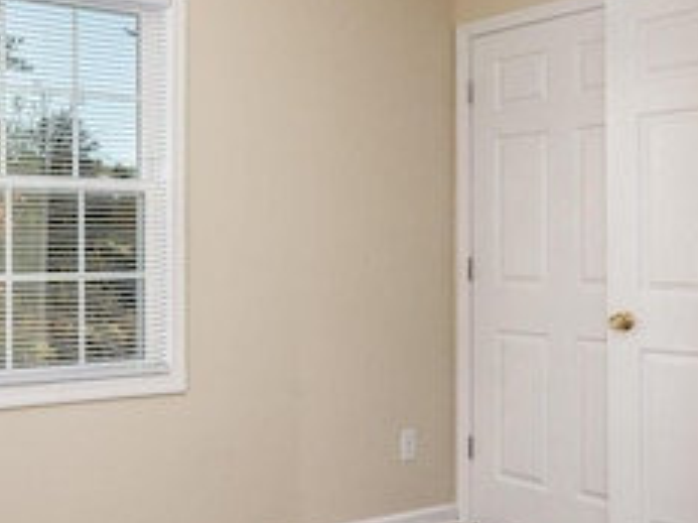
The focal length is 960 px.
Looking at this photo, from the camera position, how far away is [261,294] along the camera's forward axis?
12.1ft

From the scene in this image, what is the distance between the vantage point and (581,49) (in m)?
4.05

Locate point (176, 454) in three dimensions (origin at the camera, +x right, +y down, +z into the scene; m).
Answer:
(-0.62, 0.70, 3.41)

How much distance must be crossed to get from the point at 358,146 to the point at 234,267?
2.66ft

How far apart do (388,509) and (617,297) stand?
4.12 ft

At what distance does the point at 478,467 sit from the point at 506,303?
72 centimetres

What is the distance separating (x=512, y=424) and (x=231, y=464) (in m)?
1.30

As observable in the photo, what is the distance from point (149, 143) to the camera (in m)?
3.39

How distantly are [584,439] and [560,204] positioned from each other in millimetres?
922

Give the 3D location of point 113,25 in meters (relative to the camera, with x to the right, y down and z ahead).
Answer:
(-0.83, -0.83, 3.31)

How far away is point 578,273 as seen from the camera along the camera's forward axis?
4.04 meters

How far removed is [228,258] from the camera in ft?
11.8

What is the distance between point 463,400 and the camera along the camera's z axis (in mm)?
4425

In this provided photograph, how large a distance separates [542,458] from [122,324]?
1.84m

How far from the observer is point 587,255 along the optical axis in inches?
158

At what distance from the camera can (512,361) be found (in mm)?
4280

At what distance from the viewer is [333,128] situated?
3.97 metres

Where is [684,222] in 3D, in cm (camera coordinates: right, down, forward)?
(108, -13, 360)
